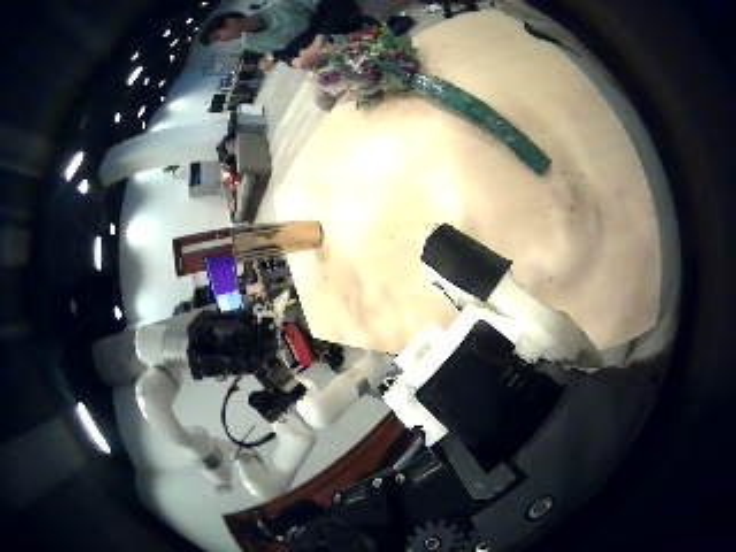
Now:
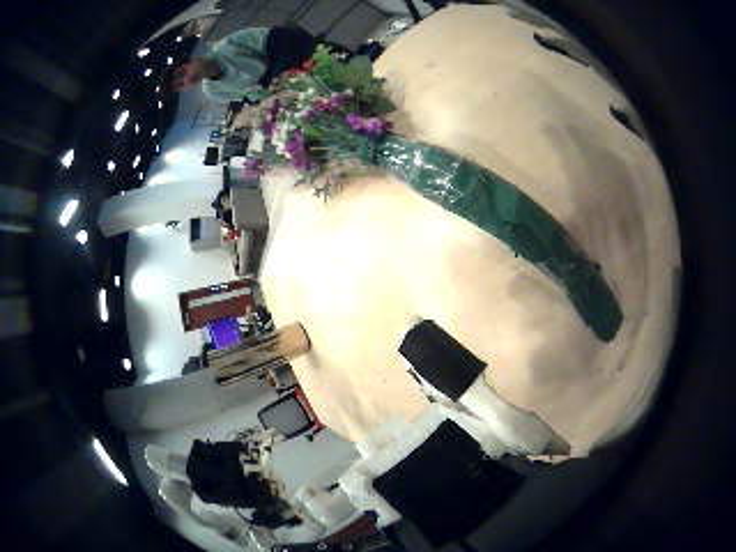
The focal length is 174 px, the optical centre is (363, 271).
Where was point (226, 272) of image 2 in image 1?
[222, 219]
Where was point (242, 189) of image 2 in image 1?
[247, 134]
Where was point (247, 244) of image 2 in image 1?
[247, 189]
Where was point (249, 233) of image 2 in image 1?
[251, 177]
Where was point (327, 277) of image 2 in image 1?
[354, 168]
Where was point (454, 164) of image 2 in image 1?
[446, 85]
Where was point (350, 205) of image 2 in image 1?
[382, 116]
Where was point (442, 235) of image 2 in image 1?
[441, 128]
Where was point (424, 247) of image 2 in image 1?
[430, 134]
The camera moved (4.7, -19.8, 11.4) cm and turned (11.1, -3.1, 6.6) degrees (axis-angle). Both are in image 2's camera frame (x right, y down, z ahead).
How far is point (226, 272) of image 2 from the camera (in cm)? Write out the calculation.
Same point in image 1: (222, 219)
Lens distortion: too large to triangulate
Depth by eye ~ 326.7 cm
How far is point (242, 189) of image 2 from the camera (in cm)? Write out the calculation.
Same point in image 1: (247, 134)
Lens distortion: too large to triangulate
Depth by eye ~ 236.1 cm
